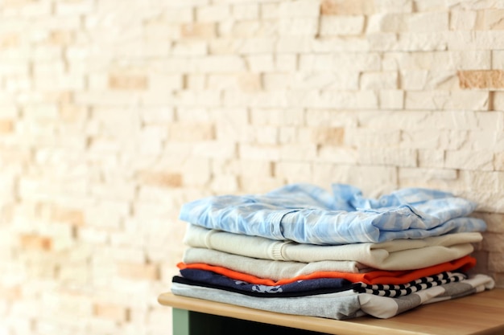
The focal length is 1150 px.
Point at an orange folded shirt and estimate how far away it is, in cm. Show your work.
Location: (351, 277)
Edges: (179, 267), (474, 265)
Apparent span = √((474 - 179)² + (267 - 265)²) = 295 px
True span ≈ 33.4 cm
Depth = focal length × true span / apparent span = 1150 × 33.4 / 295 = 130.2 cm
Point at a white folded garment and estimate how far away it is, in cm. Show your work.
Location: (343, 251)
Edges: (183, 239), (471, 251)
Apparent span = √((471 - 183)² + (251 - 239)²) = 288 px
True span ≈ 32.9 cm
Depth = focal length × true span / apparent span = 1150 × 32.9 / 288 = 131.4 cm
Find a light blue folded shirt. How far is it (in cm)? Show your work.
Location: (334, 215)
Edges: (179, 215), (484, 222)
Apparent span = √((484 - 179)² + (222 - 215)²) = 305 px
True span ≈ 35.7 cm
Depth = focal length × true span / apparent span = 1150 × 35.7 / 305 = 134.6 cm
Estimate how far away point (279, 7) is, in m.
1.601
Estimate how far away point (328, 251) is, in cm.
126.9
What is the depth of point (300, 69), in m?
1.583
